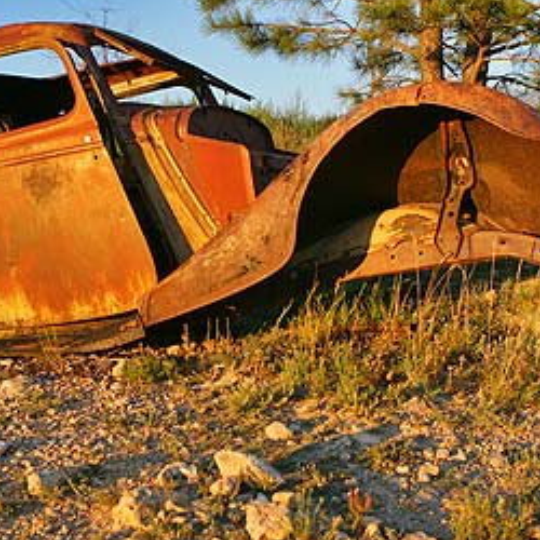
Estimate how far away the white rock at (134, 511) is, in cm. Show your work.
Endpoints: (111, 510), (158, 509)
Actual size ≈ 16.8 cm
Apparent size = √((158 − 111)² + (510 − 509)²) = 47 px
Focal length ≈ 810 px
Depth = focal length × actual size ÷ apparent size = 810 × 16.8 ÷ 47 = 289.5 cm
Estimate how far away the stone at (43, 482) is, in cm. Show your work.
Endpoints: (25, 479), (66, 479)
Actual size ≈ 16.3 cm
Apparent size = 66 − 25 = 41 px
Depth = focal length × actual size ÷ apparent size = 810 × 16.3 ÷ 41 = 322.0 cm
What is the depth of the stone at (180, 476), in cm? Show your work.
Endpoints: (155, 479), (200, 473)
Actual size ≈ 17.7 cm
Apparent size = √((200 − 155)² + (479 − 473)²) = 45 px
Depth = focal length × actual size ÷ apparent size = 810 × 17.7 ÷ 45 = 318.6 cm
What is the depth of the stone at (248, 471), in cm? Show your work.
Endpoints: (213, 460), (282, 476)
Actual size ≈ 27.0 cm
Apparent size = √((282 − 213)² + (476 − 460)²) = 71 px
Depth = focal length × actual size ÷ apparent size = 810 × 27.0 ÷ 71 = 308.0 cm
